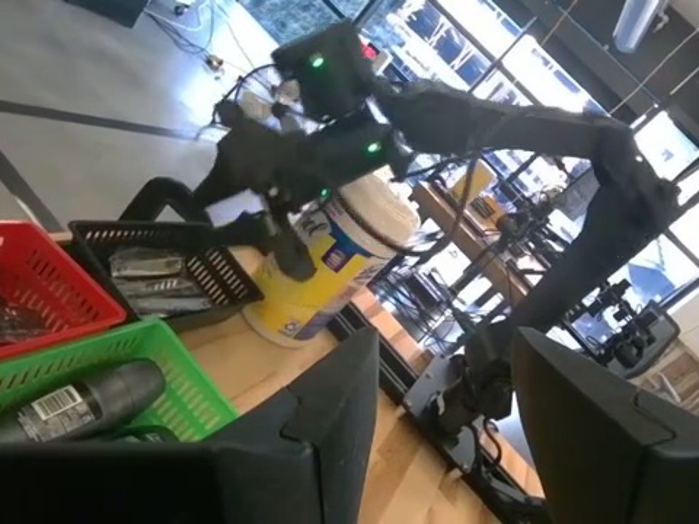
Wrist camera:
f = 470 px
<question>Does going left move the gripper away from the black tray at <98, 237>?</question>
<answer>No</answer>
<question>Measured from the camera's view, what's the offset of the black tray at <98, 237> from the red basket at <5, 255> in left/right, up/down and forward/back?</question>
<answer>Right by 0.024 m, up by 0.017 m, forward by 0.067 m</answer>
